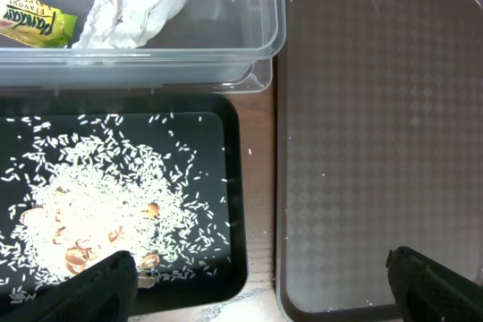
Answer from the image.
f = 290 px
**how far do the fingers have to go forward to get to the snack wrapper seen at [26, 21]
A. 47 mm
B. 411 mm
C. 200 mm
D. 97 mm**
C

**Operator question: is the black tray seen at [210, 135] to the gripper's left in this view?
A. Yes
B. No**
A

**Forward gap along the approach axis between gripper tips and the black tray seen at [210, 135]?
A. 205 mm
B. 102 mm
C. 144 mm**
A

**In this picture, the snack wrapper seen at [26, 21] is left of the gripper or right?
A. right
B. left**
B

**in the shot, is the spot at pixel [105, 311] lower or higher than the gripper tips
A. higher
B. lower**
B

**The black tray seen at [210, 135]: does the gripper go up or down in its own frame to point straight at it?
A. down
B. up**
A

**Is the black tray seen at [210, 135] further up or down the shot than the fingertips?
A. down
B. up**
B

